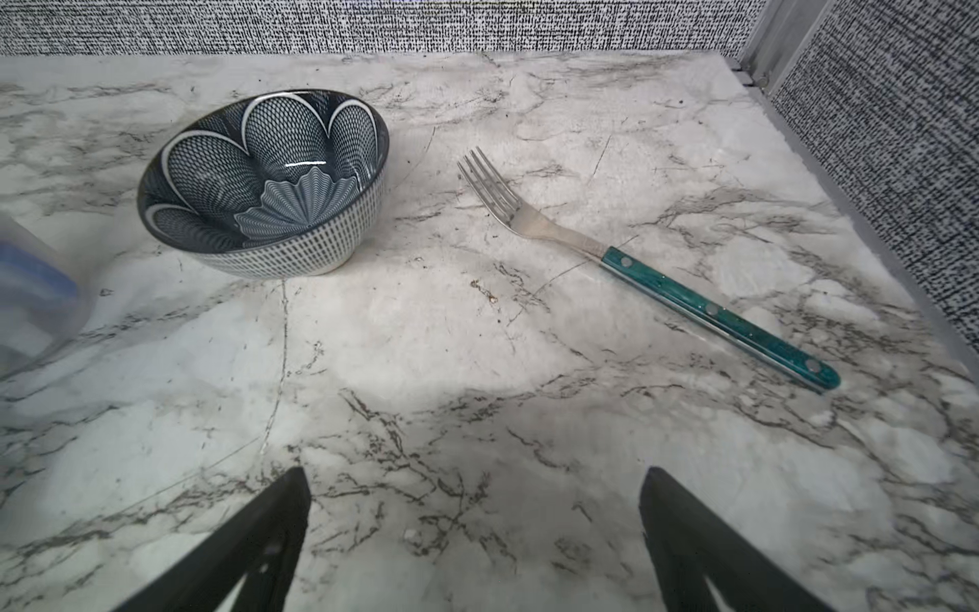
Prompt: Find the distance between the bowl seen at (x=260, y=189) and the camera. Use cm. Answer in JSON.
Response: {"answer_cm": 20.5}

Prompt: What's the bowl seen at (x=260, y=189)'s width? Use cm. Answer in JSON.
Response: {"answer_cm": 11.2}

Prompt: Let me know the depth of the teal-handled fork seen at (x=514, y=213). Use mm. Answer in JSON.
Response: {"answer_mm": 225}

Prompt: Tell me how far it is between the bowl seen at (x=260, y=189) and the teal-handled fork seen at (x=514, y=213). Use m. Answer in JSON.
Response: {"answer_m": 0.156}

